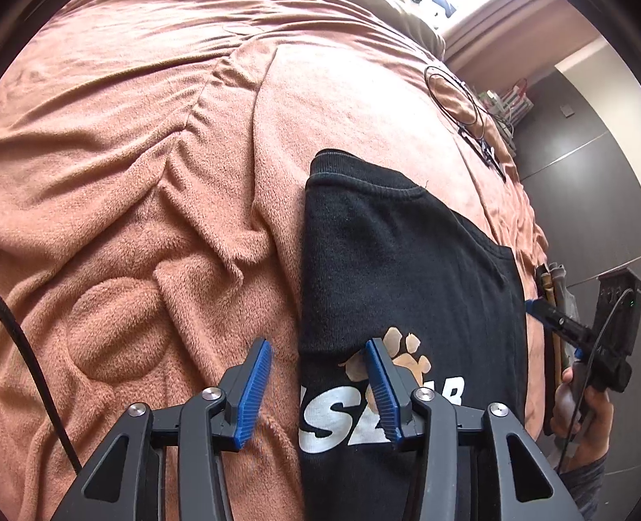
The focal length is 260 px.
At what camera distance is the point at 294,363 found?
0.398ft

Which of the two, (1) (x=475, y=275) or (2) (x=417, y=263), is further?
(1) (x=475, y=275)

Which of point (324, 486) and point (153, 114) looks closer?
point (324, 486)

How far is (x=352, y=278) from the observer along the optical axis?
0.130 m

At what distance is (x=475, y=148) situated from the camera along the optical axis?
0.445 meters

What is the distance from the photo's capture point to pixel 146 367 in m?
0.087

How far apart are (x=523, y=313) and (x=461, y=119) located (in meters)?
0.451

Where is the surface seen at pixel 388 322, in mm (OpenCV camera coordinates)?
(36, 32, 131)

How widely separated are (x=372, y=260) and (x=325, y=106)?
17.2 cm

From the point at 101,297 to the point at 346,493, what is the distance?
0.490 ft

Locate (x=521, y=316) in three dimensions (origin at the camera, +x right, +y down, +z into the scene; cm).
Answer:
(23.4, 6.0, 23.3)

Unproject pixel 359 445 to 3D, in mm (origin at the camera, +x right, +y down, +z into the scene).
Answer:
(20, 91, 105)

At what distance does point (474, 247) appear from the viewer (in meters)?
0.214

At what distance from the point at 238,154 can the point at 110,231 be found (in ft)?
0.298

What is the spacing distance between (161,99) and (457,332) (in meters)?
0.275

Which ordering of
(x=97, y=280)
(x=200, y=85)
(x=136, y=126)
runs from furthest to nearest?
(x=200, y=85) > (x=136, y=126) > (x=97, y=280)

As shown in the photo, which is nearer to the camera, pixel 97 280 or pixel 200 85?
pixel 97 280

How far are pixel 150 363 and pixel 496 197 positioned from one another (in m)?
0.529

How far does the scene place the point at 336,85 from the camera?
0.253 metres

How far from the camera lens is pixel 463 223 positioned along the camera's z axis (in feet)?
0.751

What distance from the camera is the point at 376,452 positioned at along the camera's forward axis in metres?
0.106

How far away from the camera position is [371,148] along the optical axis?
9.01 inches

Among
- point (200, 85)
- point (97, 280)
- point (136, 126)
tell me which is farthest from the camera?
point (200, 85)
